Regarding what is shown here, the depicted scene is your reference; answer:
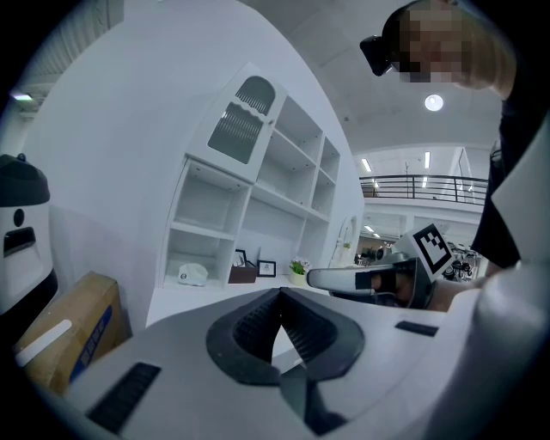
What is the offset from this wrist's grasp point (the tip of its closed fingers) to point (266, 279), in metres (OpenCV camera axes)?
(-0.078, 0.340, 0.715)

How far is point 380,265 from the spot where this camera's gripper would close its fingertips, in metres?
0.111

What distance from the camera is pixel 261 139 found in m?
0.543

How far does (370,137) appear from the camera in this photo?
12.243 ft

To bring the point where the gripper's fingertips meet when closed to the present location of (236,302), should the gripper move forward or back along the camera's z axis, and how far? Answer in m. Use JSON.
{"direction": "back", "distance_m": 0.028}

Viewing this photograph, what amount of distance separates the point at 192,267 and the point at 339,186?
170.3 cm

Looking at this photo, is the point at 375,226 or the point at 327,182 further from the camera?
the point at 375,226

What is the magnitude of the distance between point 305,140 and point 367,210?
12.585ft

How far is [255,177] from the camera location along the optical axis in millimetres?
548

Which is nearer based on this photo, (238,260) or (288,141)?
(288,141)

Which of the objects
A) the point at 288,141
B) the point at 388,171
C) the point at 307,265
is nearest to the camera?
the point at 288,141

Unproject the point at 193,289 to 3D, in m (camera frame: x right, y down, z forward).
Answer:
(-0.341, 0.278, 0.441)

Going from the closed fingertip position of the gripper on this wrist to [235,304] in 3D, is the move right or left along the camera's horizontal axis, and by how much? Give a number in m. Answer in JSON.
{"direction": "left", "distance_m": 0.037}

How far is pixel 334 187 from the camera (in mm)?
1004

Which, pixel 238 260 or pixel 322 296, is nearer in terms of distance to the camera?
pixel 322 296

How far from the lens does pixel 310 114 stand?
757 mm

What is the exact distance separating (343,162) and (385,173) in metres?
4.729

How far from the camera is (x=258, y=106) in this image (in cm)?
50.8

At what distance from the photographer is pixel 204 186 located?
636 mm

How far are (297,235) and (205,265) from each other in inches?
30.28

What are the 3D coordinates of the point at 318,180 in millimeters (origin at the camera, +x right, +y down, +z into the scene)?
(329, -331, 985)

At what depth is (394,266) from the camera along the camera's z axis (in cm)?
11.3

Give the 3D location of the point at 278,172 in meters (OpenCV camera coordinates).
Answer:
(0.006, -0.365, 0.927)

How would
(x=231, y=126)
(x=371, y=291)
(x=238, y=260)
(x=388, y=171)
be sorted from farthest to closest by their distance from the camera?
(x=388, y=171), (x=238, y=260), (x=231, y=126), (x=371, y=291)

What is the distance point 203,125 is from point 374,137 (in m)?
5.814

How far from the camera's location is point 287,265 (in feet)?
3.479

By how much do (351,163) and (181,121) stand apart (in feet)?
6.948
